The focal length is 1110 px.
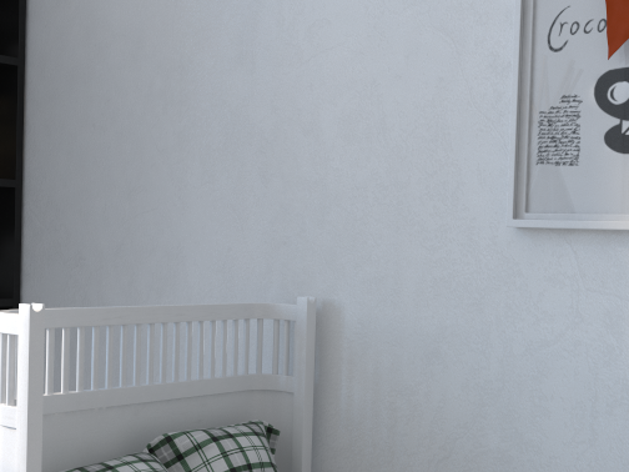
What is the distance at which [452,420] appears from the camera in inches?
79.6

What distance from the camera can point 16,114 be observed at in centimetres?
289

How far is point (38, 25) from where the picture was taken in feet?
9.46

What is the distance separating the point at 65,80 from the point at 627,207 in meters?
1.55

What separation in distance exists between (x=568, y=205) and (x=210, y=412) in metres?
0.81

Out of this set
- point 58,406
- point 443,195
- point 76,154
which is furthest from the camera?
point 76,154

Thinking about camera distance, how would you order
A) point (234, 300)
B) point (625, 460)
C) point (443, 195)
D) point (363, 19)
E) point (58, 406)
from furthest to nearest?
point (234, 300) > point (363, 19) > point (443, 195) > point (58, 406) > point (625, 460)

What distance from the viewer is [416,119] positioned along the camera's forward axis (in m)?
2.10

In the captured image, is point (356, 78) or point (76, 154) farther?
point (76, 154)

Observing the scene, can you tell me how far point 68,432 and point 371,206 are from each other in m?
0.70

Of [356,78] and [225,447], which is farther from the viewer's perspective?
[356,78]

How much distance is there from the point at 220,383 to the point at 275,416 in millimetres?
147

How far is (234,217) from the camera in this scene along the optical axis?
94.9 inches

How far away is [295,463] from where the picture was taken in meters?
2.21

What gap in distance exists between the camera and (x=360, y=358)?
2.17 m

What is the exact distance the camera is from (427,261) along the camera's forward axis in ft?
6.79

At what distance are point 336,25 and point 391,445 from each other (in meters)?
0.84

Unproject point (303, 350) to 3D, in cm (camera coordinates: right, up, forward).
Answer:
(-2, -23, 220)

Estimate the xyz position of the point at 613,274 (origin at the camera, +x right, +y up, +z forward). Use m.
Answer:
(0.50, -0.06, 1.82)

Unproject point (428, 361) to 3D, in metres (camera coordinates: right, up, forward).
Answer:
(0.21, -0.24, 2.06)

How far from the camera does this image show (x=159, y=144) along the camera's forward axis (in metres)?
2.57

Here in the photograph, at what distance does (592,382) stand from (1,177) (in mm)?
1719
